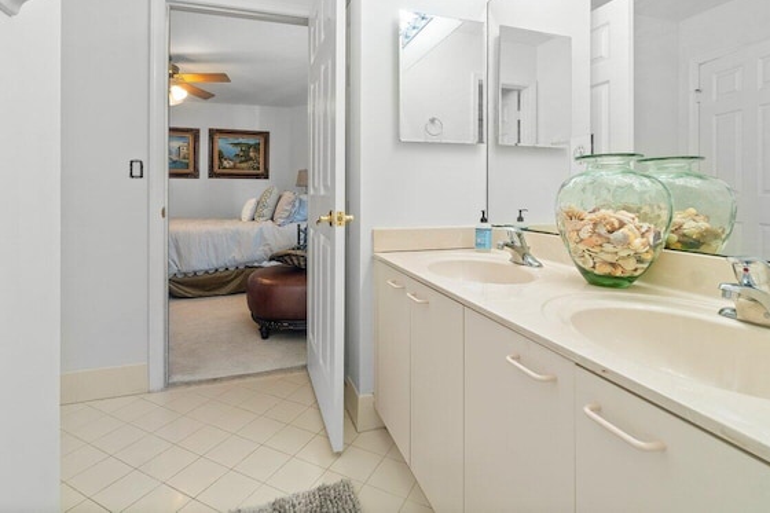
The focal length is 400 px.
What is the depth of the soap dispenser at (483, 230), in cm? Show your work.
Endpoints: (483, 209), (483, 251)
True size ≈ 18.5 cm
Size in the image = 251 - 209 = 42 px
Distance from the camera = focal length * true size / size in the image = 400 * 18.5 / 42 = 176.2 cm
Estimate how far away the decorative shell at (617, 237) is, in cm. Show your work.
Endpoints: (561, 236), (663, 245)
True size ≈ 26.3 cm
Size in the image = sqrt((663 - 561)^2 + (245 - 236)^2) = 102 px
Distance from the camera = focal length * true size / size in the image = 400 * 26.3 / 102 = 103.1 cm
